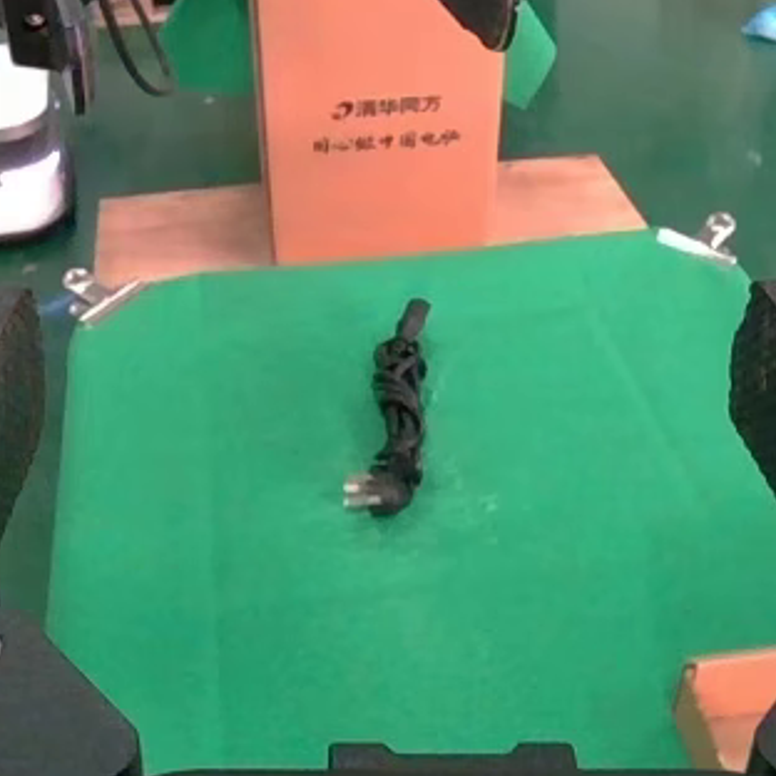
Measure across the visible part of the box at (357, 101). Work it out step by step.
Real span ≈ 37.4 cm
Opposite edges: (261, 108), (501, 91)
Span in pixels = √((501 − 261)² + (108 − 91)²) = 241 px
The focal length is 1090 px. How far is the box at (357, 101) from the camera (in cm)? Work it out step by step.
Depth = focal length × real span / span in pixels = 1090 × 37.4 / 241 = 169.2 cm
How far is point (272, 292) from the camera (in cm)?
97.0
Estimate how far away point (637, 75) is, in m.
2.669
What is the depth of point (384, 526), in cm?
74.4
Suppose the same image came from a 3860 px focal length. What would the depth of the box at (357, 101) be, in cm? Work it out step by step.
Depth = focal length × real span / span in pixels = 3860 × 37.4 / 241 = 599.0 cm
